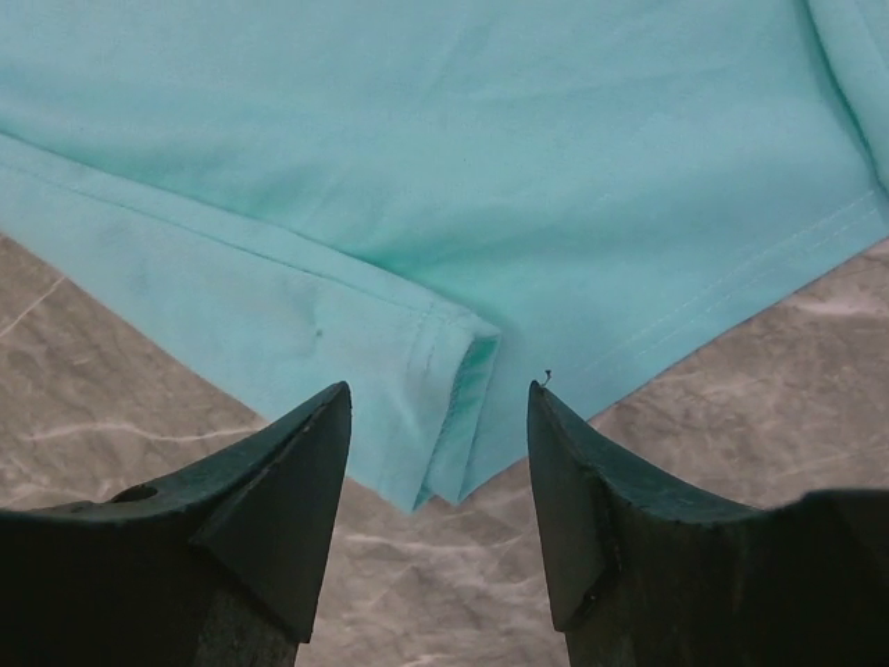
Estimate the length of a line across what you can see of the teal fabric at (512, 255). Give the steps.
True size ≈ 27.4 cm
Opposite edges: (40, 255), (849, 255)
Size in pixels = 849 − 40 = 809 px
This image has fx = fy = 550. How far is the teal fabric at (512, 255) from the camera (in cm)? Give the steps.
Distance = focal length × true size / size in pixels = 550 × 27.4 / 809 = 18.6 cm
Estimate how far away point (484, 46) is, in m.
0.166
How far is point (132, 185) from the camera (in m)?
0.182
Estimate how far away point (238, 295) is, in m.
0.191
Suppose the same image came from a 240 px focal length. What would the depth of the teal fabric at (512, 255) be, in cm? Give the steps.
Distance = focal length × true size / size in pixels = 240 × 27.4 / 809 = 8.1 cm
